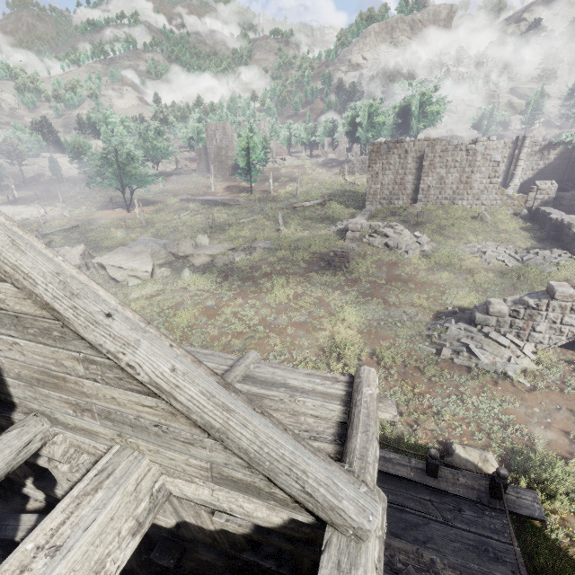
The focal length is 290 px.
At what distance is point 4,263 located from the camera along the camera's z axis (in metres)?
2.45

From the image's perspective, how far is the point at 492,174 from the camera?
25703 millimetres

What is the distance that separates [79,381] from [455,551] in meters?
6.49

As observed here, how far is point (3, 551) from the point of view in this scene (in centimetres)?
504

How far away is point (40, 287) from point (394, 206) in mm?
31458

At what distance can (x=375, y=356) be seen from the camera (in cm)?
1166

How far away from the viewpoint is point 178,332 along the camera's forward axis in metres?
13.2

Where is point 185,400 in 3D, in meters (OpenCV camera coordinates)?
(-0.86, 0.95, 2.42)

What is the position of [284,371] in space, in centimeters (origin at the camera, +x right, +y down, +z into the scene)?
(-6, 153, 523)

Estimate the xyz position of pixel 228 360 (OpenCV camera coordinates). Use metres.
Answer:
(-1.14, 1.42, 5.57)

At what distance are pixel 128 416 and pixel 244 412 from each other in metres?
1.50

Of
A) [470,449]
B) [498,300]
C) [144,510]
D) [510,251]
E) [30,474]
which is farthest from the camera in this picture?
[510,251]

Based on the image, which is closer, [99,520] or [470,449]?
[99,520]

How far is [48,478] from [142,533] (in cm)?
358

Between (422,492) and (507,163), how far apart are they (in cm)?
3887

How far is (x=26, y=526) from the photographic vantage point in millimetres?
5207

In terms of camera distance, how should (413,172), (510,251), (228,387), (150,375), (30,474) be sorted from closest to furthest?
(150,375) < (228,387) < (30,474) < (510,251) < (413,172)

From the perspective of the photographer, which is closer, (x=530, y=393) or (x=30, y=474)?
(x=30, y=474)

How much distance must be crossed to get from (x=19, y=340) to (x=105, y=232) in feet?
127

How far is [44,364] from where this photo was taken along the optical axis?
3.25 meters

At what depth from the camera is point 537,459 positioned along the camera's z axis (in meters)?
7.78

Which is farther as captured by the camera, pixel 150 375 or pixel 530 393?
pixel 530 393

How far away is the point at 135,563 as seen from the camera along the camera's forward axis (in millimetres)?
5477
